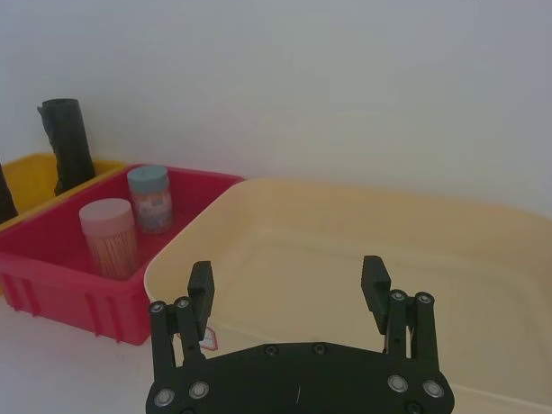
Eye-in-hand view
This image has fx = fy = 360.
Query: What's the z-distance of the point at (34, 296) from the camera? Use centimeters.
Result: 31.7
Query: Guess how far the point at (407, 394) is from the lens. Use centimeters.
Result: 10.0
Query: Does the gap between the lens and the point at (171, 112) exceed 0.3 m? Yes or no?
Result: yes
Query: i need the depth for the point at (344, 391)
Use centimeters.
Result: 10.2
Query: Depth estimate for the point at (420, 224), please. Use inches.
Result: 15.9
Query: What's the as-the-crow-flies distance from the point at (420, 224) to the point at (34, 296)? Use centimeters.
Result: 40.0
